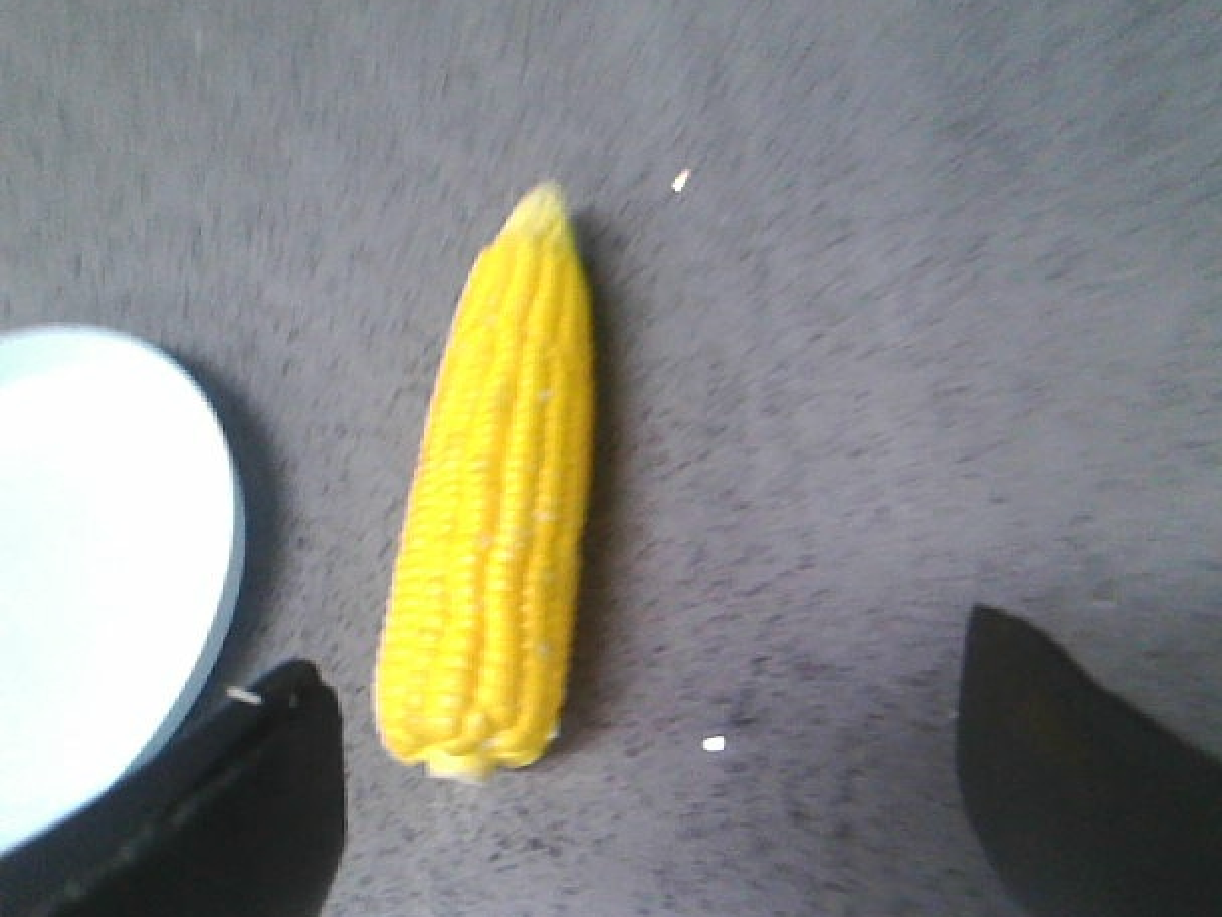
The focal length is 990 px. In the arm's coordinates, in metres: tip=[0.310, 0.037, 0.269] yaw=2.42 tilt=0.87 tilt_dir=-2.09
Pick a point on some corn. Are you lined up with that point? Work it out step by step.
Corn: at (471, 668)
Spot straight below the gripper: (807, 859)
Error right in the picture ≈ -0.070 m
Error up in the picture ≈ 0.039 m
Picture right, in the arm's axes = (cos(yaw), sin(yaw)) = (cos(2.42), sin(2.42)) = (-0.751, 0.661)
Picture up, in the arm's axes = (-sin(yaw), cos(yaw)) = (-0.661, -0.751)
Move = error right × picture right + error up × picture up = -0.070 × (-0.751, 0.661) + 0.039 × (-0.661, -0.751) = (0.027, -0.076) m
Target = tip + move = (0.310, 0.037) + (0.027, -0.076) = (0.337, -0.039) m
Length of the move = √(0.027² + (-0.076)²) = 0.081 m
Lined up (within 0.02 m)? 0.081 ≥ 0.02, so no
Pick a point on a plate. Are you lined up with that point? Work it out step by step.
Plate: at (123, 525)
Spot straight below the gripper: (807, 859)
Error right in the picture ≈ -0.215 m
Error up in the picture ≈ 0.109 m
Picture right, in the arm's axes = (cos(yaw), sin(yaw)) = (cos(2.42), sin(2.42)) = (-0.751, 0.661)
Picture up, in the arm's axes = (-sin(yaw), cos(yaw)) = (-0.661, -0.751)
Move = error right × picture right + error up × picture up = -0.215 × (-0.751, 0.661) + 0.109 × (-0.661, -0.751) = (0.089, -0.224) m
Target = tip + move = (0.310, 0.037) + (0.089, -0.224) = (0.399, -0.187) m
Length of the move = √(0.089² + (-0.224)²) = 0.241 m
Lined up (within 0.02 m)? 0.241 ≥ 0.02, so no
